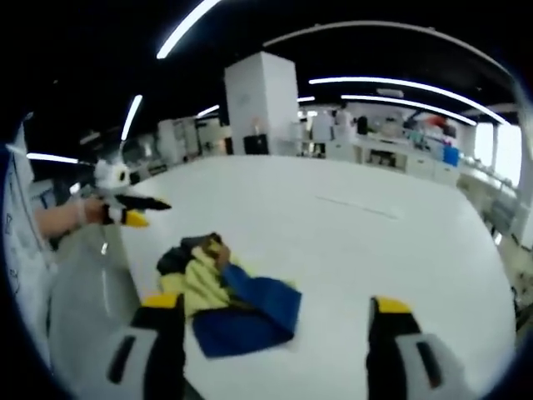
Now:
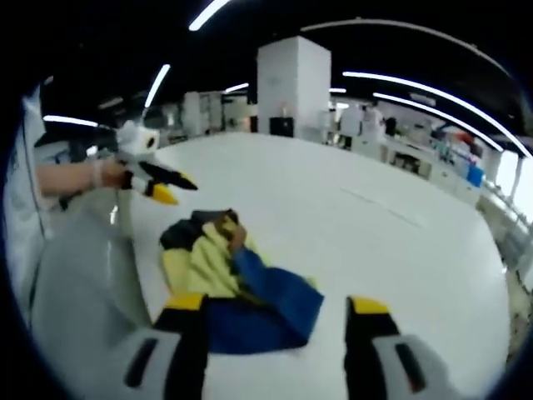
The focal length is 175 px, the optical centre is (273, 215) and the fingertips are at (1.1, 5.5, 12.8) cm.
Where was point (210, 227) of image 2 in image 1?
[198, 251]
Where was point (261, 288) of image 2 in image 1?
[248, 296]
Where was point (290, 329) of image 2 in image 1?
[277, 326]
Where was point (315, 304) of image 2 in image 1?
[295, 301]
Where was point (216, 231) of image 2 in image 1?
[203, 253]
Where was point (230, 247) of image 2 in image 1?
[216, 264]
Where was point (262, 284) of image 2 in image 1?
[248, 292]
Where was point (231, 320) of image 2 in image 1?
[226, 326]
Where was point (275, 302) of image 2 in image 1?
[261, 305]
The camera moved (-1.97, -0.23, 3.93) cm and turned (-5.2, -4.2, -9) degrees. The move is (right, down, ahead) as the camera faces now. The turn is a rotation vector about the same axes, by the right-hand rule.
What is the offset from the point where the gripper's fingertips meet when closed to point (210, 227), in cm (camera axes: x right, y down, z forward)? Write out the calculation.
Match in image 1: (198, 251)
Lens distortion: small
With the camera's turn undone = (198, 251) rotated by (5.2, 4.2, 9) degrees = (210, 223)
Shift in y = 223 - 227 = -4 px, too small to triangulate
Depth ≈ 28.0 cm
Right of the camera ≈ -10.6 cm
Down from the camera ≈ 2.1 cm
From the fingertips = (right, down, depth) - fingertips = (-10.6, 2.1, 28.0) - (1.1, 5.5, 12.8) = (-11.7, -3.4, 15.2) cm
If I closed now, would that point be between the fingertips? no
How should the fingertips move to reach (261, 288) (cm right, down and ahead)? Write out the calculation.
Match in image 1: (248, 296)
Lens distortion: too large to triangulate
Depth ≈ 19.1 cm
Right of the camera ≈ -1.5 cm
Down from the camera ≈ 8.5 cm
From the fingertips = (right, down, depth) - fingertips = (-1.5, 8.5, 19.1) - (1.1, 5.5, 12.8) = (-2.6, 3.0, 6.3) cm
If I closed now, would that point be between the fingertips? no
